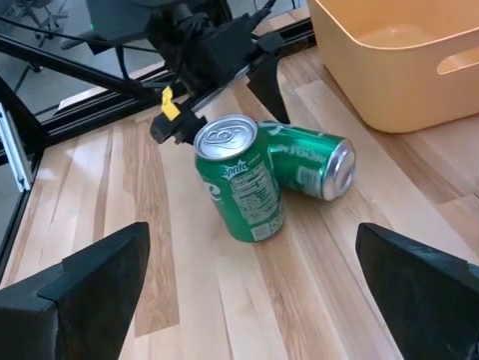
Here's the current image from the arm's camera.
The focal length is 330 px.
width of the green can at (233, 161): 58 millimeters
